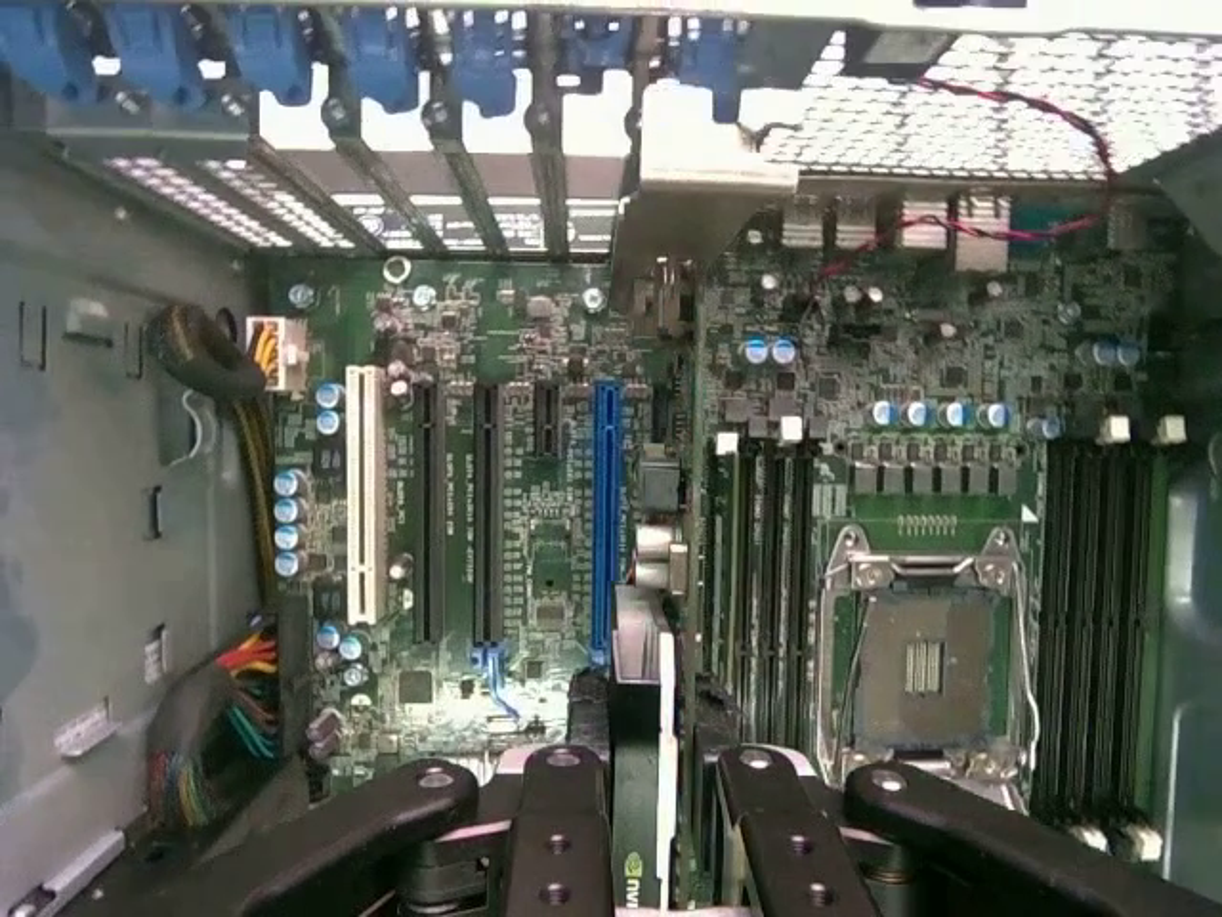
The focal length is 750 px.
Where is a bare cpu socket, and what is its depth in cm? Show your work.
Position in the image: (925, 661)
Endpoints: (924, 549), (924, 753)
Size in pixels = 753 − 549 = 204 px
True size ≈ 7.5 cm
Depth = focal length × true size ÷ size in pixels = 750 × 7.5 ÷ 204 = 27.6 cm
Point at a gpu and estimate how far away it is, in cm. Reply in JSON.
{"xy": [638, 669], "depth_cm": 13.4}
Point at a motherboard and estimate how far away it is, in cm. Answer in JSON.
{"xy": [533, 554], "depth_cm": 26.3}
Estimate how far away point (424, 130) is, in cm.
15.2
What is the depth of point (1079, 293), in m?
0.27
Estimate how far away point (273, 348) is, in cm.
23.1
